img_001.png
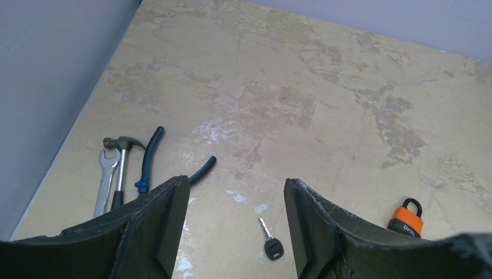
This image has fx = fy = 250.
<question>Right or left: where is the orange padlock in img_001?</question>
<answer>right</answer>
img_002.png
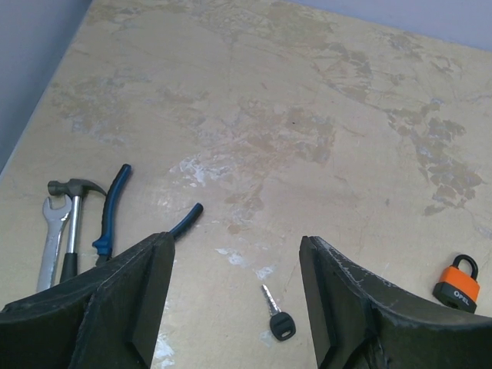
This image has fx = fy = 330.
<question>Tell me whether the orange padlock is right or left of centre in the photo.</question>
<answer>right</answer>
